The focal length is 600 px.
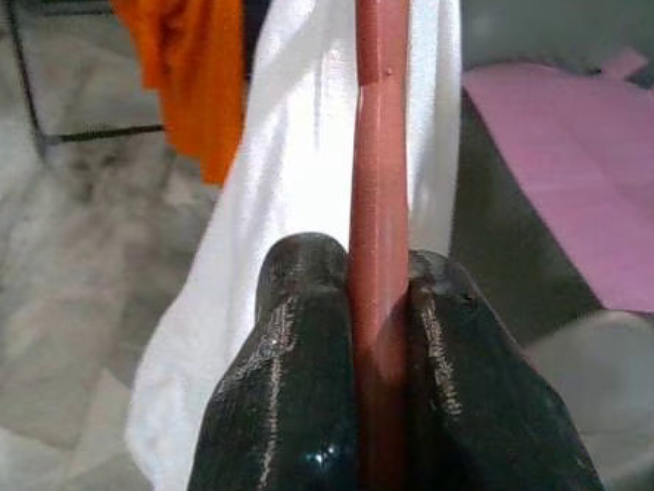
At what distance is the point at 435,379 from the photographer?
0.063m

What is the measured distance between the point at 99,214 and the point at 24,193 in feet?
0.570

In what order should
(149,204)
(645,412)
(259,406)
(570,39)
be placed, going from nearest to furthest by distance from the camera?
(259,406), (645,412), (570,39), (149,204)

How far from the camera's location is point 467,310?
0.070m

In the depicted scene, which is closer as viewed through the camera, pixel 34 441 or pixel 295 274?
pixel 295 274

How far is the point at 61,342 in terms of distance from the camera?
1.019 meters

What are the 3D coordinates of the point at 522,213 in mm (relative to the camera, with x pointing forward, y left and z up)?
(795, -260, 44)

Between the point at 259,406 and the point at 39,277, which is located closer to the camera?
the point at 259,406

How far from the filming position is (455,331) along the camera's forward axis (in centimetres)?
6.7

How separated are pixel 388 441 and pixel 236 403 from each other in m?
0.020

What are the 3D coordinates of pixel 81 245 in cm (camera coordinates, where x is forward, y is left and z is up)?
(118.6, 49.0, 0.1)

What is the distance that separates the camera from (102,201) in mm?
1287

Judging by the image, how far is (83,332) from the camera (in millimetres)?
1040

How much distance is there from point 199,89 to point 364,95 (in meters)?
0.897

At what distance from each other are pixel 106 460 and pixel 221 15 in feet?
2.205

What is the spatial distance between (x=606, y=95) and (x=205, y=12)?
64.4 centimetres

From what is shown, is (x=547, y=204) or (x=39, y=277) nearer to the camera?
(x=547, y=204)

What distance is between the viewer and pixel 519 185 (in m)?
0.786

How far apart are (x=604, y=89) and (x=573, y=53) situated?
7.8 centimetres

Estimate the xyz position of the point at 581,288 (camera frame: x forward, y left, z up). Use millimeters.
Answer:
(698, -296, -50)

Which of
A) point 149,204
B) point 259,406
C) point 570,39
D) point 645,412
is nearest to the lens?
point 259,406

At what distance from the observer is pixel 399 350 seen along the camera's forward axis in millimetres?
75

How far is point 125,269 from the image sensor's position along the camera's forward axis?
1161mm
